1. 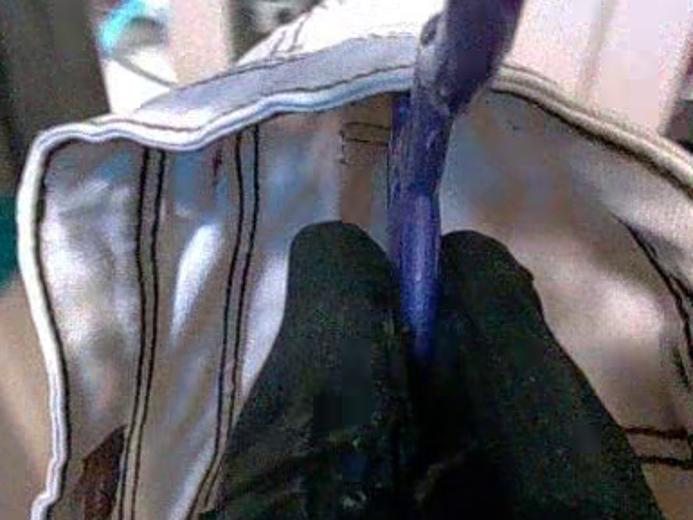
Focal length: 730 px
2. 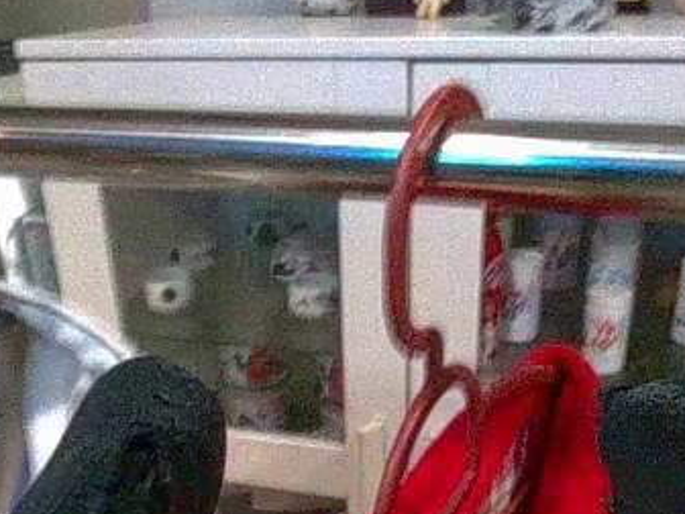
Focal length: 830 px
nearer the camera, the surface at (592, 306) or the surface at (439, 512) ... surface at (439, 512)
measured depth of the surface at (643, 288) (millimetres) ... 807
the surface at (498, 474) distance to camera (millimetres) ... 281
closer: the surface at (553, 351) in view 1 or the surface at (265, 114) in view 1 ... surface at (553, 351) in view 1
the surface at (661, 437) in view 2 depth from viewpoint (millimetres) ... 89
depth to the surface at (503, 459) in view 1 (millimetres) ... 63
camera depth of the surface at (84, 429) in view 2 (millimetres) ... 79
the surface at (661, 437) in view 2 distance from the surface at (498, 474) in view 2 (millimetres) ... 202
